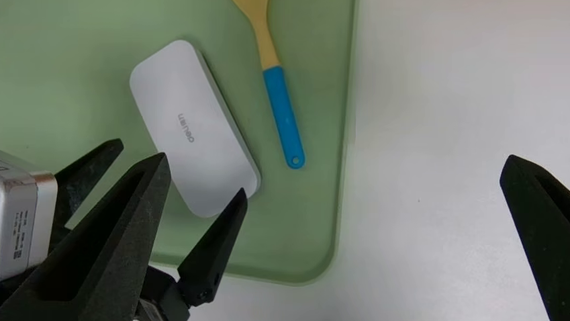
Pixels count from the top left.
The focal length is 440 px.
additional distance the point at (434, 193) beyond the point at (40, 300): 10 in
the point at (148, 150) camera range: 15 in
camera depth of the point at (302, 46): 13 in
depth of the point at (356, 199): 13 in
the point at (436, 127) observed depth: 12 in
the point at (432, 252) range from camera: 13 in
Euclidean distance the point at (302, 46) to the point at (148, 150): 6 in
